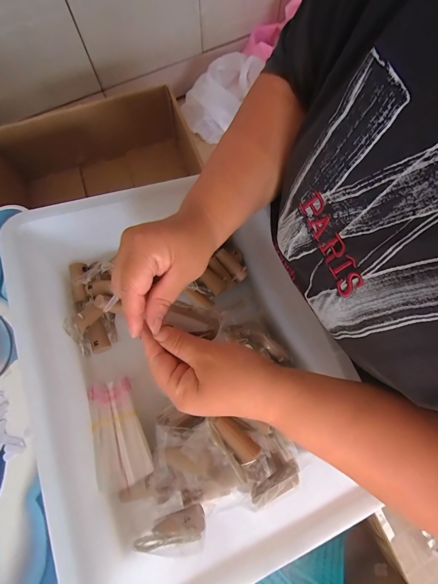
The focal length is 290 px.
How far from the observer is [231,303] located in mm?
397

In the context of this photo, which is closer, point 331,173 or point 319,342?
point 331,173

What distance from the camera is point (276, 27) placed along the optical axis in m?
1.096

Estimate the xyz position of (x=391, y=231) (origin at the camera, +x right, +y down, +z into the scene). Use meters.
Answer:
(0.117, -0.041, 0.195)

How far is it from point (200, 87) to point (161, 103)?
49.1cm

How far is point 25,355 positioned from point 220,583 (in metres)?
0.281

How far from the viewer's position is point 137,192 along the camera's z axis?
1.049ft

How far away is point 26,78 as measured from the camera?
86.2 centimetres

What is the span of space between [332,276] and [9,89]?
1.116m

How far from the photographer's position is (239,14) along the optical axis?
3.329 feet

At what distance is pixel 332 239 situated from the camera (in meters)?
0.224

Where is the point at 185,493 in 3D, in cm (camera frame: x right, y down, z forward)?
(-3.4, 20.5, 29.3)

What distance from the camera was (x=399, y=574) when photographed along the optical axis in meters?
0.589

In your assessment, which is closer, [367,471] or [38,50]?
[367,471]

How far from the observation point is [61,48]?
86.6cm

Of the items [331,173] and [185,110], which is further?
[185,110]

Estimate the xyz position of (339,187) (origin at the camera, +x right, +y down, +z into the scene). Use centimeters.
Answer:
(9.0, -7.8, 21.6)

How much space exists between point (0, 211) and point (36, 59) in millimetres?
761

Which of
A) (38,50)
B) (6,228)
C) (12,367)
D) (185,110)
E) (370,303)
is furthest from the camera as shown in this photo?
(185,110)

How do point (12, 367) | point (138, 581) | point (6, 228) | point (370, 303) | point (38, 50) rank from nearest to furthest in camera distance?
point (370, 303) < point (138, 581) < point (6, 228) < point (12, 367) < point (38, 50)

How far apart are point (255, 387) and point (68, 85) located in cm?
121.1

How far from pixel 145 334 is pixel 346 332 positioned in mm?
166

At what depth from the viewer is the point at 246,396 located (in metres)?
0.212
